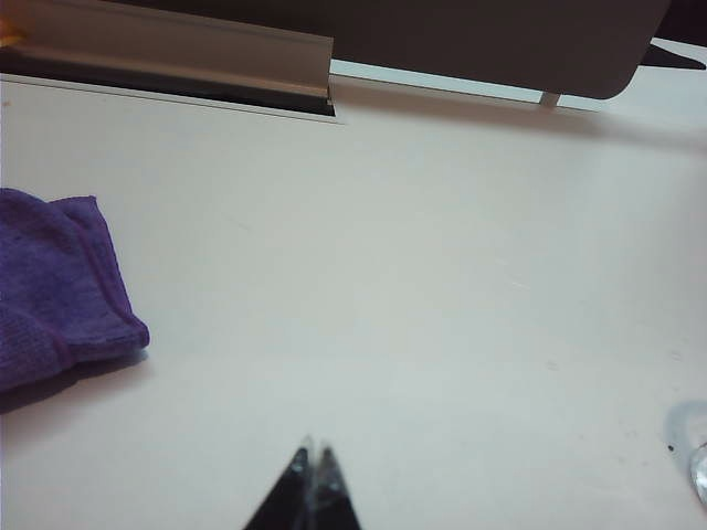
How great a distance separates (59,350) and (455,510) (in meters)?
0.183

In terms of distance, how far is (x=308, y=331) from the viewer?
286 mm

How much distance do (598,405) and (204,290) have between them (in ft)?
0.767

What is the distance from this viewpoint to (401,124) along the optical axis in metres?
0.559

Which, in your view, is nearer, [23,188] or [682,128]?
[23,188]

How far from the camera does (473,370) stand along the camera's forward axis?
286 mm

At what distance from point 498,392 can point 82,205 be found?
26.5 centimetres

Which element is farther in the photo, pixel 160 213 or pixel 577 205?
pixel 577 205

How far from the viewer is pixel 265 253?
335 millimetres

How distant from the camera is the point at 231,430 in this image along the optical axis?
9.01 inches

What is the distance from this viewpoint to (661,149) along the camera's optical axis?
0.653m

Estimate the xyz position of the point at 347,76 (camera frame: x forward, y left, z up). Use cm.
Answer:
(65.0, 2.0, 24.5)

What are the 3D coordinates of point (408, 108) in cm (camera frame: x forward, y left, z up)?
(60.1, -5.4, 18.9)

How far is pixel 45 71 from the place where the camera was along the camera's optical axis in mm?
495

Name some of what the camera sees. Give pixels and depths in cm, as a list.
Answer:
- purple cloth (50, 283): 26.7 cm

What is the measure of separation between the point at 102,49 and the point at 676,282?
0.601 meters

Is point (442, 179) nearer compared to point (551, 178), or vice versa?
point (442, 179)

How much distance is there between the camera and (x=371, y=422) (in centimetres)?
24.6
